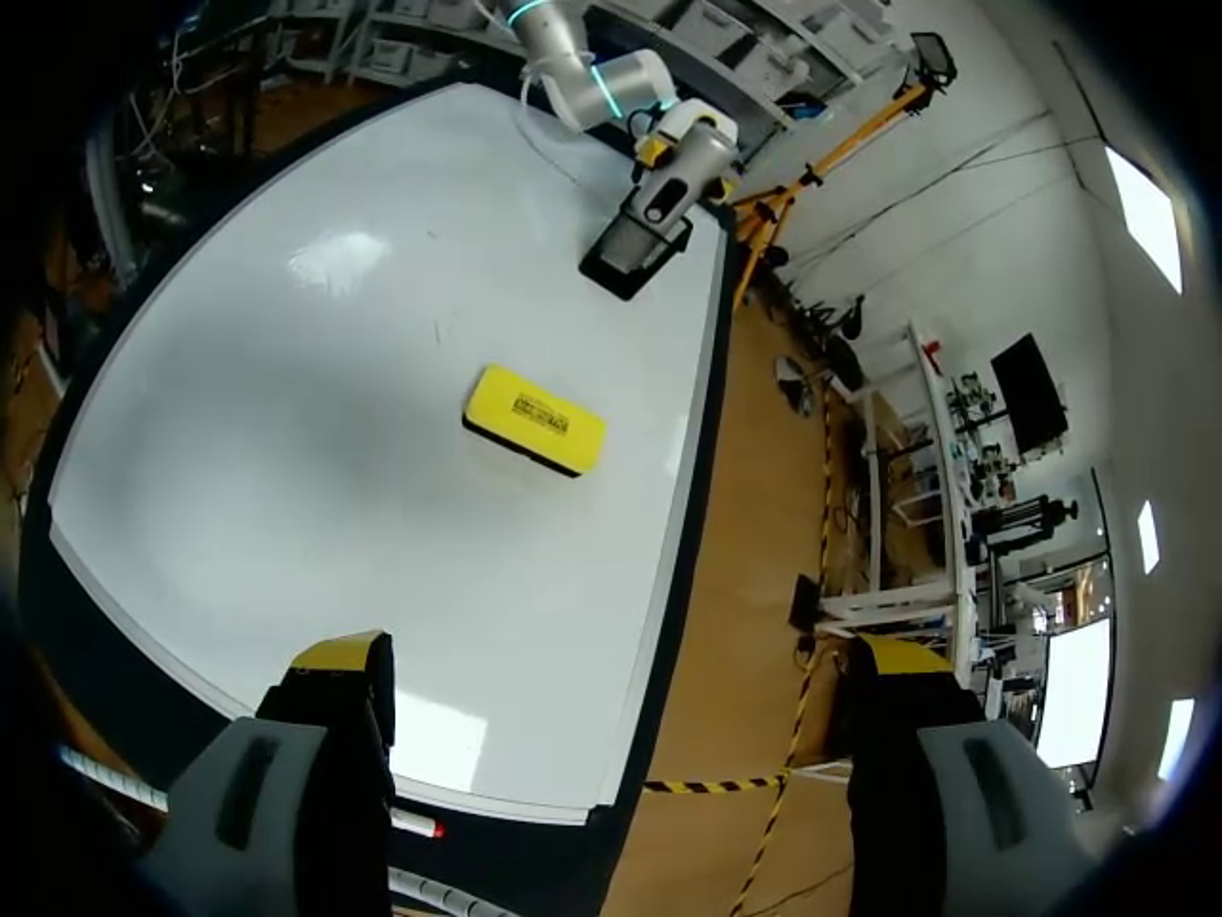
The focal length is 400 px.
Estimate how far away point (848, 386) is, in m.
1.792
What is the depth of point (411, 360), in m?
0.285
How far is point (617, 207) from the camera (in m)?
0.492
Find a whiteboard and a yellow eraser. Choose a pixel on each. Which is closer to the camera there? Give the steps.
Whiteboard: at (316, 497), depth ≈ 21.9 cm
Yellow eraser: at (510, 411), depth ≈ 29.3 cm
Compare the depths: 21.9 < 29.3
Closer: whiteboard
